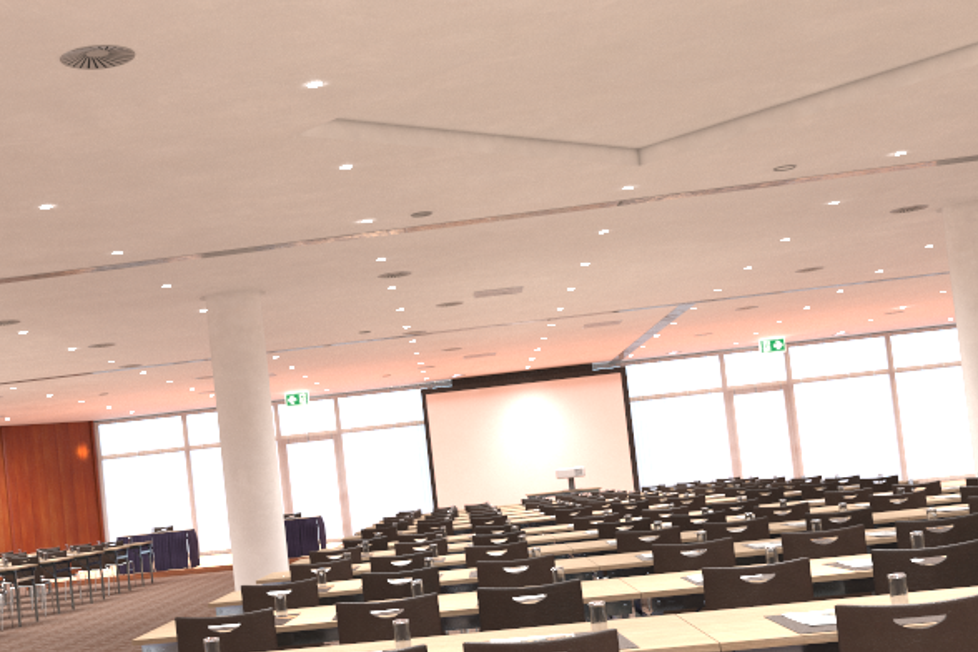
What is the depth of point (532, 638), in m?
4.882
